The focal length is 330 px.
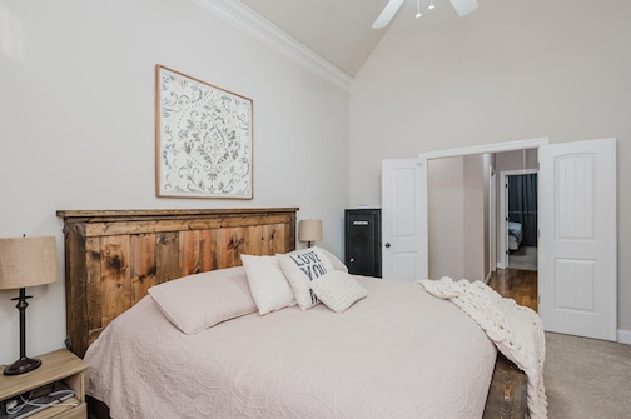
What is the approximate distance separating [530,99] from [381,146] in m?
1.74

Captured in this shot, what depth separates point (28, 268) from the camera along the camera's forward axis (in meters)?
1.51

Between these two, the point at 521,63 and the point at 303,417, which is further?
the point at 521,63

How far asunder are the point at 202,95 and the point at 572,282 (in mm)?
4065

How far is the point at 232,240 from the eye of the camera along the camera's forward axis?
2.74 meters

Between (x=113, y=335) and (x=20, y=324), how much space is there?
0.41m

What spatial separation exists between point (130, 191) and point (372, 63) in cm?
371

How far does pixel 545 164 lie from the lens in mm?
3583

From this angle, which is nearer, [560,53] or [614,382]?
[614,382]

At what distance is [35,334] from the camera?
1.76m

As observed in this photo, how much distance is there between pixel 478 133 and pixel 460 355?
327cm

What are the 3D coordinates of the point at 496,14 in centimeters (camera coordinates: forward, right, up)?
(387, 207, 224)

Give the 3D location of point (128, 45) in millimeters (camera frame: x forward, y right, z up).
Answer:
(2234, -1273, 1109)

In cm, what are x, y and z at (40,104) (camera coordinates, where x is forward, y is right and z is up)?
(183, -155, 59)

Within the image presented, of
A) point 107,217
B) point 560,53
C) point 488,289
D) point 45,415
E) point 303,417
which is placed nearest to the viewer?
point 303,417

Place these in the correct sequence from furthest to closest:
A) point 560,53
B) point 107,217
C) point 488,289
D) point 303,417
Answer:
point 560,53
point 488,289
point 107,217
point 303,417

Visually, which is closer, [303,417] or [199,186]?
[303,417]

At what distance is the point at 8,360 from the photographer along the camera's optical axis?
5.47ft

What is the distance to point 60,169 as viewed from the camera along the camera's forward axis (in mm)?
1898

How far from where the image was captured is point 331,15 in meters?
3.61

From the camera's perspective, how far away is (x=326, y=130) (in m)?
4.28

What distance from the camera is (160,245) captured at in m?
2.24

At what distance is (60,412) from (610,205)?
4588 millimetres
